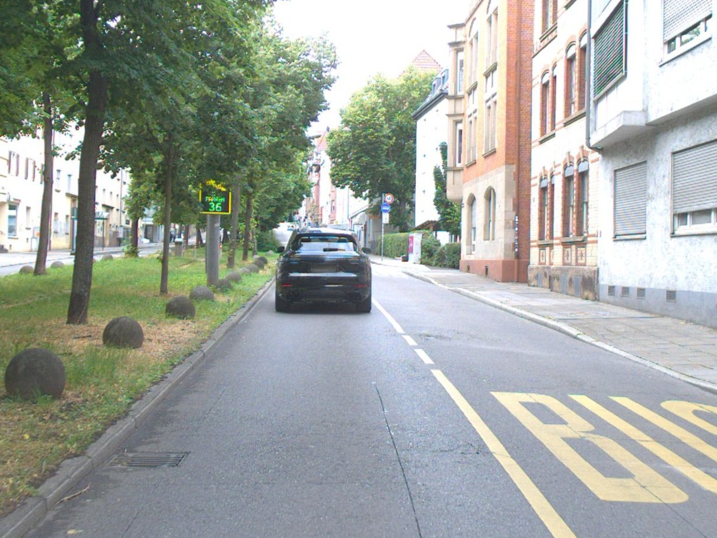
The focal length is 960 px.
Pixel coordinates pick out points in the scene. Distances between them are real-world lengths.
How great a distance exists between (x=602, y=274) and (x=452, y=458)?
56.2ft

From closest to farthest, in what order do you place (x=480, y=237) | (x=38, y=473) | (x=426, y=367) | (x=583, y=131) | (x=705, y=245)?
1. (x=38, y=473)
2. (x=426, y=367)
3. (x=705, y=245)
4. (x=583, y=131)
5. (x=480, y=237)

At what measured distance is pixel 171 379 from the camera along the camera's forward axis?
9.75 m

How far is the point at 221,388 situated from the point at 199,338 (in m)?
3.27

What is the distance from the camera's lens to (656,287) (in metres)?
19.4

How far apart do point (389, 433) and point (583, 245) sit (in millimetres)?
18193

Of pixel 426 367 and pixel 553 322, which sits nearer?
pixel 426 367

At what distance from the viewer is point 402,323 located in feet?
57.2

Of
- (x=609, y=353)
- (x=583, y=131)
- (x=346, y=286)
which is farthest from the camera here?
(x=583, y=131)

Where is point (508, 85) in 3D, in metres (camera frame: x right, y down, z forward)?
(5.50, -6.42, 34.88)

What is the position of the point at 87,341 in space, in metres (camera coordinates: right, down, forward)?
(-3.40, 0.87, 12.10)

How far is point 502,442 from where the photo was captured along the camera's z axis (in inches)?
288

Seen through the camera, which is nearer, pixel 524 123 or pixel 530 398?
pixel 530 398

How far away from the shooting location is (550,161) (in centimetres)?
2953

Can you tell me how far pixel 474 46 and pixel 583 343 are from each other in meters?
28.6

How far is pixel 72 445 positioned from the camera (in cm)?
644

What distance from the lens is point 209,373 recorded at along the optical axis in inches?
424

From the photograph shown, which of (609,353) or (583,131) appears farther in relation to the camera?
(583,131)

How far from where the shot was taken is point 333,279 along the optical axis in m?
18.4

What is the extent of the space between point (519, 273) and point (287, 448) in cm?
2849

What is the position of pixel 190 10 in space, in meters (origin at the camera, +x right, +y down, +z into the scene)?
(-2.66, -3.89, 15.02)

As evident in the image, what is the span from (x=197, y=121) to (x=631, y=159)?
31.3 feet

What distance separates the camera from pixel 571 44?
1034 inches
